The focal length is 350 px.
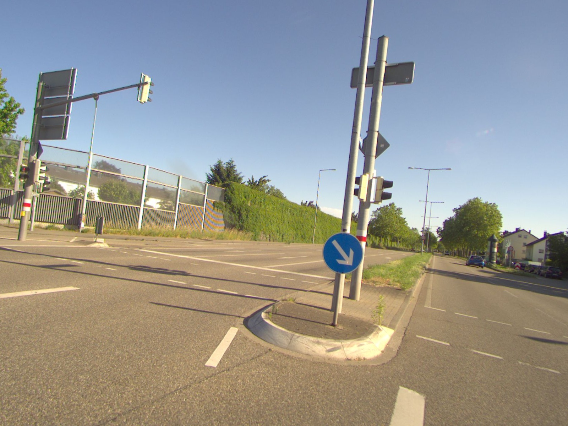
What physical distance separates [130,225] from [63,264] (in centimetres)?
1728

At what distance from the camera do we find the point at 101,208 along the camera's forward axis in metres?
24.0

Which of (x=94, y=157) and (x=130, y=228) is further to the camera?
(x=130, y=228)

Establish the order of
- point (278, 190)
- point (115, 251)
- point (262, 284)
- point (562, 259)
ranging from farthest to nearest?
point (562, 259), point (278, 190), point (115, 251), point (262, 284)

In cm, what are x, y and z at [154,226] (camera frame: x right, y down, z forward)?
(-1029, 103, 2738)

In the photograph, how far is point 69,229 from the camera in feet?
74.9

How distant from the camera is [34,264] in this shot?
8.61m

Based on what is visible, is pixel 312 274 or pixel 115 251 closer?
pixel 312 274

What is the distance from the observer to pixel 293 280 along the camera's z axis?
421 inches

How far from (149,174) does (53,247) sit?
14539 mm

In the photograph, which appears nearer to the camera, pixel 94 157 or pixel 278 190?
pixel 94 157

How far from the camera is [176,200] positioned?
98.3 ft

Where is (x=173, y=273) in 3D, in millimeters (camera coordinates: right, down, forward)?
(-3055, 1610, 9463)

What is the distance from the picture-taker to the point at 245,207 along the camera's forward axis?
124ft

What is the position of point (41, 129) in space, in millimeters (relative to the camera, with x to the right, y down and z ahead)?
(-10072, -3337, 14094)

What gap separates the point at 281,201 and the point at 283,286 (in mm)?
39331

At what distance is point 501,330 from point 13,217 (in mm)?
26141

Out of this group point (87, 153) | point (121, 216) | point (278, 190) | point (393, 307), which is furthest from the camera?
point (278, 190)

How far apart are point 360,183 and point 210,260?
8512 millimetres

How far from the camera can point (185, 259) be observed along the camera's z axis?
45.6 ft

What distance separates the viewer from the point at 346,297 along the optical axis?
8.59 meters

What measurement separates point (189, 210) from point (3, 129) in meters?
14.9

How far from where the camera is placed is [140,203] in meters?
26.3
